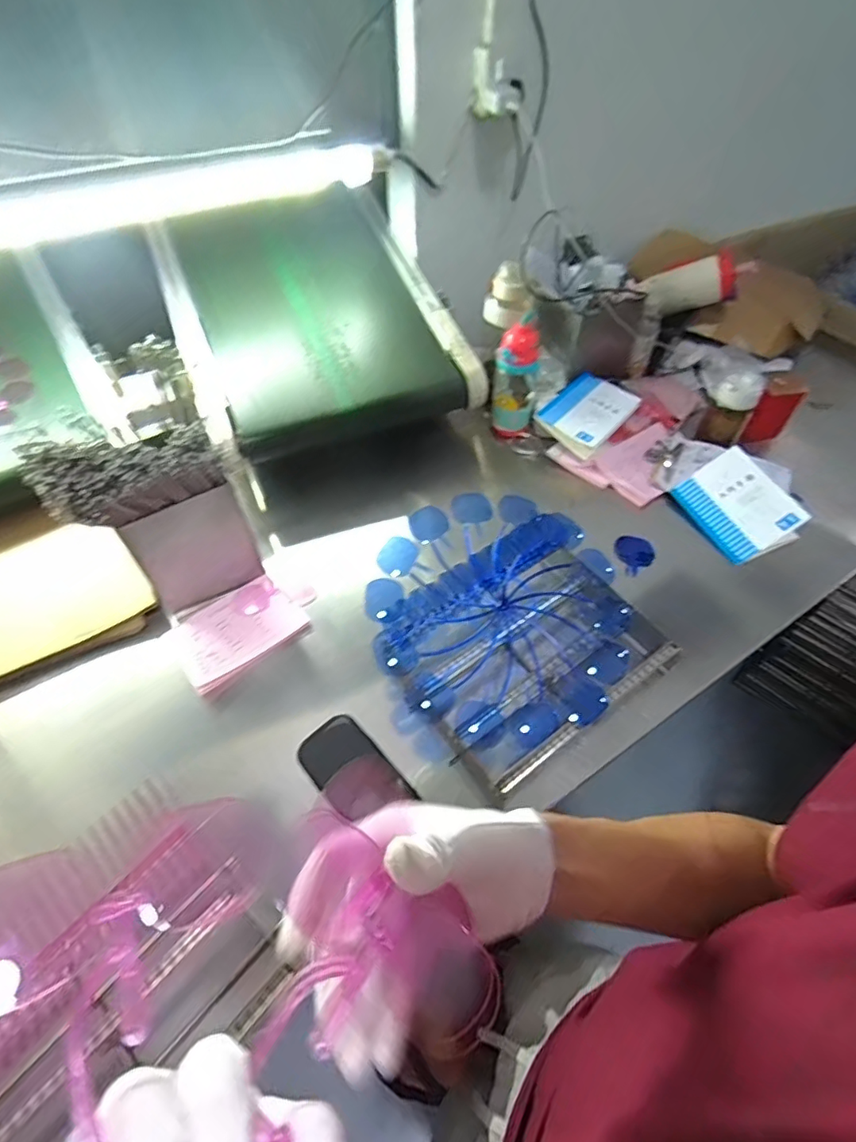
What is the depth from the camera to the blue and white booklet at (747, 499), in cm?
88.6
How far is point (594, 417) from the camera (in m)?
0.985
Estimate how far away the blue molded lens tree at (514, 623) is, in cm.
74.6
